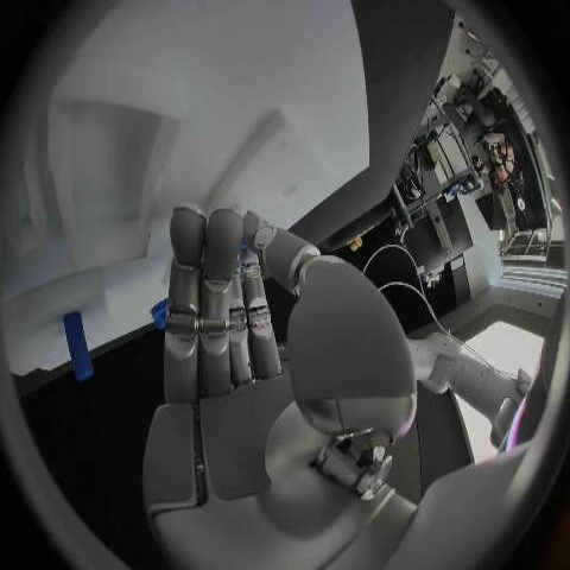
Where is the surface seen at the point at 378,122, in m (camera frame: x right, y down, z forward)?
(0.087, -0.114, 0.097)

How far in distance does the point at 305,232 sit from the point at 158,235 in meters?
0.295

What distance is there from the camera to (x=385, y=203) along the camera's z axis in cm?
102.8

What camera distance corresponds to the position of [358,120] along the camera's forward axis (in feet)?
0.271

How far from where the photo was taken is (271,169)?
0.094 m

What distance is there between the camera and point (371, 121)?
9.5 cm

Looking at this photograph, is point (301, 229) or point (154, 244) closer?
point (154, 244)

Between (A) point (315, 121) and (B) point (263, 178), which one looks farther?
(B) point (263, 178)

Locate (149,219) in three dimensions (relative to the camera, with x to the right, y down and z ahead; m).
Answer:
(-0.076, -0.030, 0.070)

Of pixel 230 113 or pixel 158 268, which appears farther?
pixel 158 268

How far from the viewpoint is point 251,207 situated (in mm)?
122

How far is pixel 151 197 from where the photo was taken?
0.060 metres

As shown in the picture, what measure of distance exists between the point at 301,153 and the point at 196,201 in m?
0.073

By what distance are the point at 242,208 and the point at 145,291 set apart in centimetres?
13.1

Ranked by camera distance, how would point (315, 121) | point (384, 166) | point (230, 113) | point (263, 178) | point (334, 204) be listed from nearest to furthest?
1. point (230, 113)
2. point (315, 121)
3. point (263, 178)
4. point (384, 166)
5. point (334, 204)

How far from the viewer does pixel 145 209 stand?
0.206 ft

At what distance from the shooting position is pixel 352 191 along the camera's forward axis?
0.237 metres

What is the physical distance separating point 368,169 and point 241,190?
188 millimetres

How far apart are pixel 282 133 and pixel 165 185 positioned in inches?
2.56

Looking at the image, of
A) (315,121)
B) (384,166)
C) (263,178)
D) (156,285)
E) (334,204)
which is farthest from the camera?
(334,204)

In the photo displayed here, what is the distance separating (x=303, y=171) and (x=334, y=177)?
5.7 centimetres

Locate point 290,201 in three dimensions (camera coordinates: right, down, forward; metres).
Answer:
(0.010, -0.067, 0.151)

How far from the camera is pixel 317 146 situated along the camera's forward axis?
0.095m
